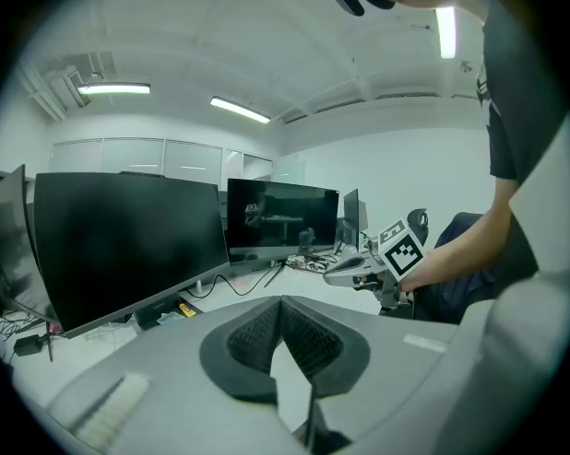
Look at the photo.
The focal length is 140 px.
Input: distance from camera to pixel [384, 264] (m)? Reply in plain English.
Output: From the viewpoint of this photo, pixel [384, 264] is 0.211 metres away.
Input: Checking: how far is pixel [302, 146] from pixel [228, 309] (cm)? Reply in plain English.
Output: The direct distance between pixel [302, 146] and pixel [228, 309] works out to 380.0 centimetres.
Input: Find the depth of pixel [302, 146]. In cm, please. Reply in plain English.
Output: Pixel [302, 146] is at a depth of 321.2 centimetres.
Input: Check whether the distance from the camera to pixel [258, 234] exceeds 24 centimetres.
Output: Yes
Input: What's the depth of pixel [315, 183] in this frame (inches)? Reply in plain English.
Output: The camera is separated from pixel [315, 183] by 120.0 inches.
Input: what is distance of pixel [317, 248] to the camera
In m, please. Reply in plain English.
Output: The camera is separated from pixel [317, 248] by 0.785 metres.
